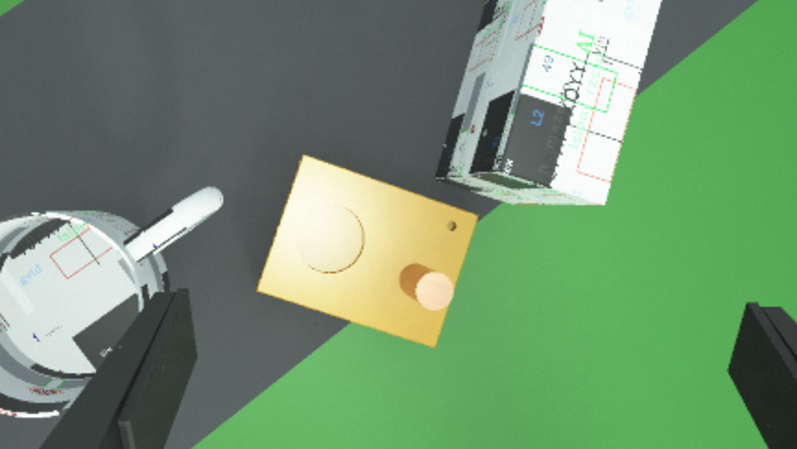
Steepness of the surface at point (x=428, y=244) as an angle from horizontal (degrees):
0
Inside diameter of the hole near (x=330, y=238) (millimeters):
31
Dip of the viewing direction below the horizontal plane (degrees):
81
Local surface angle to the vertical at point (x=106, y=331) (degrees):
90
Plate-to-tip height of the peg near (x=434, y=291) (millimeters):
44
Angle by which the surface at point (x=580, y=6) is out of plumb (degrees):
90
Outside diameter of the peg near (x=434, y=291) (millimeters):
15
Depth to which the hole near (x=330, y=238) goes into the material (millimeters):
7
